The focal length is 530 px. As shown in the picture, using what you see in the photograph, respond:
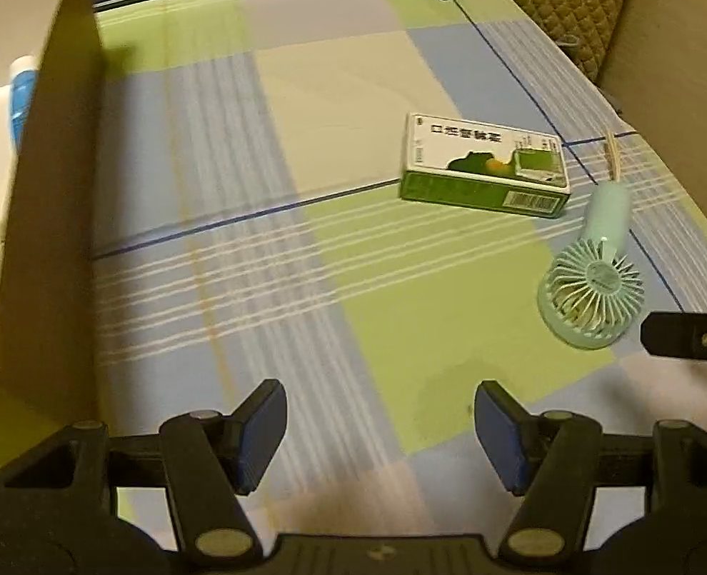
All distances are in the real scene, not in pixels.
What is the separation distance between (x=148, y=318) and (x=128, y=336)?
0.054ft

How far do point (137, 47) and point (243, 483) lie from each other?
1.472 feet

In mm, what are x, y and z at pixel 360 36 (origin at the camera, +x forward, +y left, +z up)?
(454, -5, 231)

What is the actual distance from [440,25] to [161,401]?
0.421 metres

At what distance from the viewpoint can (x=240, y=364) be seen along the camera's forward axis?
0.961 ft

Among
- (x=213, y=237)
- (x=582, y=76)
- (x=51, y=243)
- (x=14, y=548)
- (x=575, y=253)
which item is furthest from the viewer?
(x=582, y=76)

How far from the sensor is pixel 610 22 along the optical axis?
2.664 feet

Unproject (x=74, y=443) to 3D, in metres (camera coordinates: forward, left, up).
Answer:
(0.088, 0.053, -0.030)

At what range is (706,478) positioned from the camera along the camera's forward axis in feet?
0.242

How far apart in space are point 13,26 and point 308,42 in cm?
26.9

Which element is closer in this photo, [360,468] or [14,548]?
[14,548]

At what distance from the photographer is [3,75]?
380mm

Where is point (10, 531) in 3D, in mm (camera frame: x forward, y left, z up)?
(56, 47, -33)

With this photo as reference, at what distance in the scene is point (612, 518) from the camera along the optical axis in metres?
0.254

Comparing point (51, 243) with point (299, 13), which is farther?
point (299, 13)

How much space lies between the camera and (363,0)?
487 millimetres

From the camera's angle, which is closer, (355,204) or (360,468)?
(360,468)

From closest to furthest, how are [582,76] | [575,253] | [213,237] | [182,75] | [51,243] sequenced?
1. [51,243]
2. [575,253]
3. [213,237]
4. [182,75]
5. [582,76]

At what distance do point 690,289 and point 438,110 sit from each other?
0.803ft

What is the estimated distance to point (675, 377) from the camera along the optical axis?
0.995ft

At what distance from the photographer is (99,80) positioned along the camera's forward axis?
0.383 metres

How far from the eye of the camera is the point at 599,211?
1.105 ft

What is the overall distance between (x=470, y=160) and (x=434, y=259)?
0.236 ft
